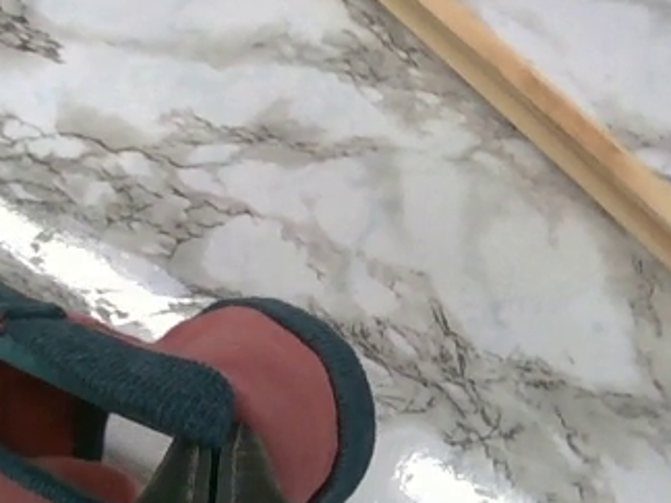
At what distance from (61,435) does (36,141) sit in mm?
300

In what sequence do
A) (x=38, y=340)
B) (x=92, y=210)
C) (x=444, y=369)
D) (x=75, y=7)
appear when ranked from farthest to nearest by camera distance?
1. (x=75, y=7)
2. (x=92, y=210)
3. (x=444, y=369)
4. (x=38, y=340)

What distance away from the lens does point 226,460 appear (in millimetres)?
120

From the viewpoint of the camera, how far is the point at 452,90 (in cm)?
46.2

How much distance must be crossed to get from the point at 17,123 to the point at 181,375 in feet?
1.23

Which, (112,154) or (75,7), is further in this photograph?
(75,7)

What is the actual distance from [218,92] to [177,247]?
0.09 meters

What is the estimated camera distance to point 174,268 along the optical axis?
43.3cm

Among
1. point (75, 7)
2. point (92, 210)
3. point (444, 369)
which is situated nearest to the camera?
point (444, 369)

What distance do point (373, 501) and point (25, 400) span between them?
23.0 centimetres

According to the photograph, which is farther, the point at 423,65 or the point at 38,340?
the point at 423,65

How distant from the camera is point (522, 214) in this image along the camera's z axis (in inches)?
17.22

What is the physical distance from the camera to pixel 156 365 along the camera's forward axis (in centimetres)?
14.1

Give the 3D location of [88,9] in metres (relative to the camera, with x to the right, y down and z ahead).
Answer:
(-0.148, -0.144, 0.487)

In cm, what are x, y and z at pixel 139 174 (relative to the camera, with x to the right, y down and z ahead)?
(-10.9, -4.2, 45.1)

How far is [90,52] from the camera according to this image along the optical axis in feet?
1.57

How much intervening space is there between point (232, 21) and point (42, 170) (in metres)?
0.14

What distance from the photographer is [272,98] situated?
1.522 feet

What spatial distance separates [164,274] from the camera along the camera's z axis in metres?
0.43

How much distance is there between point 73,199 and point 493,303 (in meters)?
0.23

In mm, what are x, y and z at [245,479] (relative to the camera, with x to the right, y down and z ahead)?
(-13, 32, 110)

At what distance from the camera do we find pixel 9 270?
0.43 metres

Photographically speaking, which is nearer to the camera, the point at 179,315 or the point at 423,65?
the point at 179,315
